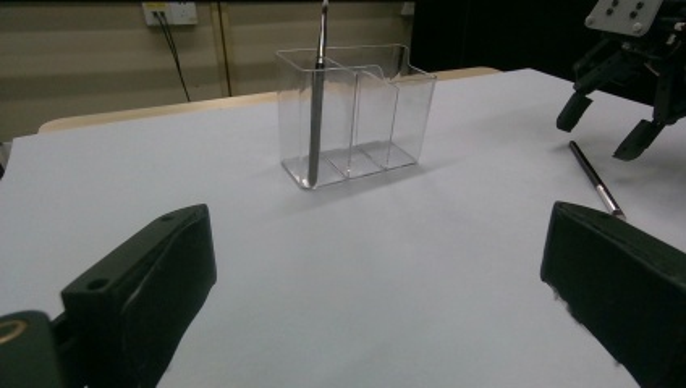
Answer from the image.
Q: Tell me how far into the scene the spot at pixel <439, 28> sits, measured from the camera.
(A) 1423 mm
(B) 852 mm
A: A
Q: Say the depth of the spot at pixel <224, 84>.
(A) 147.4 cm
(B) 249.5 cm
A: A
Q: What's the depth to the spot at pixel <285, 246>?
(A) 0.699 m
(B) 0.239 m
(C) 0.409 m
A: B
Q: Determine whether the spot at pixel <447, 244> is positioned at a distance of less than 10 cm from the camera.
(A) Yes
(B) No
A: B
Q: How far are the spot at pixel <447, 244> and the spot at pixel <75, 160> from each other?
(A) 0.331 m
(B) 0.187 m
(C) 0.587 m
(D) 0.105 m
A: A
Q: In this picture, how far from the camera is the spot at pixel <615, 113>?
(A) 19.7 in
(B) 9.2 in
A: A
